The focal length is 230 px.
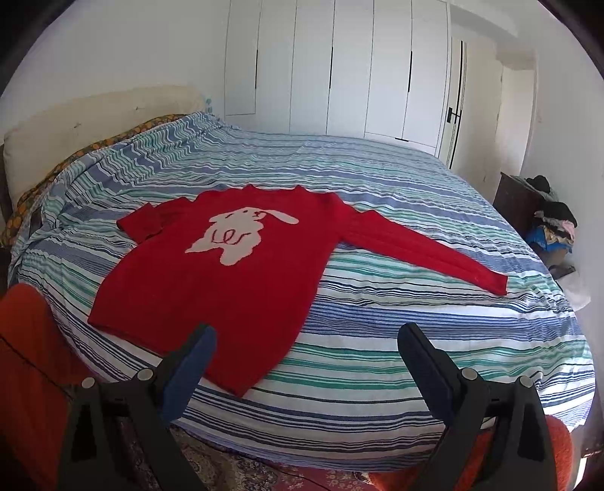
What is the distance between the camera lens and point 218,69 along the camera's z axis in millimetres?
1753

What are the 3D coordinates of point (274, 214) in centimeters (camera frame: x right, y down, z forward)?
(-6.5, -9.6, 48.0)

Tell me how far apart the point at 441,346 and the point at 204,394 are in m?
0.257

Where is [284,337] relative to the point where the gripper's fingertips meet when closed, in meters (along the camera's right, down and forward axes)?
(-0.023, 0.044, 0.105)

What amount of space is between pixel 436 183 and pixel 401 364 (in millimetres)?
808

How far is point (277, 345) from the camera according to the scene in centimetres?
22.6

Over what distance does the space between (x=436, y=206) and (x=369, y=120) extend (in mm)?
1891

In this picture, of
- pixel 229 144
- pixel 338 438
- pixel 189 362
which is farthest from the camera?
pixel 229 144

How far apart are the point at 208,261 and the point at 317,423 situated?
10.62 inches

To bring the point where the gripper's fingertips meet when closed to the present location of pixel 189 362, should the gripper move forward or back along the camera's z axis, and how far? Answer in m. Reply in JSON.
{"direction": "back", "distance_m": 0.051}

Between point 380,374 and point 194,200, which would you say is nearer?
point 380,374

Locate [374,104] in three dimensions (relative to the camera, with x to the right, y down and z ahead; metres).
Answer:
(0.686, -1.546, 1.851)

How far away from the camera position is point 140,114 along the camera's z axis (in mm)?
903

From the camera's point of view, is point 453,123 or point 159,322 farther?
point 453,123

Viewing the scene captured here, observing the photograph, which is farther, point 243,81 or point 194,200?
point 243,81

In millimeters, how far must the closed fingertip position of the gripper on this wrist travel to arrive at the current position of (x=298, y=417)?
108

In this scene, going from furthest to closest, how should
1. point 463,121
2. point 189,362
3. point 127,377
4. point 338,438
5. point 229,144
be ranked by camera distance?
1. point 463,121
2. point 229,144
3. point 127,377
4. point 338,438
5. point 189,362

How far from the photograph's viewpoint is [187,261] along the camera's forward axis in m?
0.331

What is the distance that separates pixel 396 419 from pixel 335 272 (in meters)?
0.218

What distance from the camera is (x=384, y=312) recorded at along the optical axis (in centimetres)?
27.3

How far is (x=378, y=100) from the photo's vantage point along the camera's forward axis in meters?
1.821

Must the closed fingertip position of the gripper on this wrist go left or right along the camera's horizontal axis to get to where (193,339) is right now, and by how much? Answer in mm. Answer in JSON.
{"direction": "left", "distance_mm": 50}

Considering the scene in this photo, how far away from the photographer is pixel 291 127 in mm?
2161

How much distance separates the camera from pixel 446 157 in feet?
7.180

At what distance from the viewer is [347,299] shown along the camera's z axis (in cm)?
29.2

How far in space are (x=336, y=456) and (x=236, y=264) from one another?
11.02 inches

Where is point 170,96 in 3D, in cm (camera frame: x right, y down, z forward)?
(-93.9, -114.0, 111.8)
